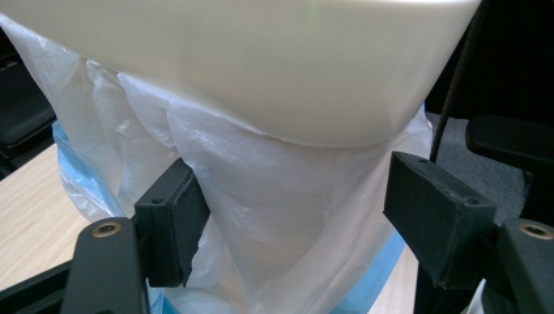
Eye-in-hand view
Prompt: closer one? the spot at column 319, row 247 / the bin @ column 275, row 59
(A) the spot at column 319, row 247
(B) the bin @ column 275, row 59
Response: B

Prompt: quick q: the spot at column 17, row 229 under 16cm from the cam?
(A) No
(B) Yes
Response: A

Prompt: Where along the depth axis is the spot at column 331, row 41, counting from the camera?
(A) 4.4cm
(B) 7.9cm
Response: B

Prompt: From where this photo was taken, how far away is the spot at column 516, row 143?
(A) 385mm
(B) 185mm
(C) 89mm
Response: A

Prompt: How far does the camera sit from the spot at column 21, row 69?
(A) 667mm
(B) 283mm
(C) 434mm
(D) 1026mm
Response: D

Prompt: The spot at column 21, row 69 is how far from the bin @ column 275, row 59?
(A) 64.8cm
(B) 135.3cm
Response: B

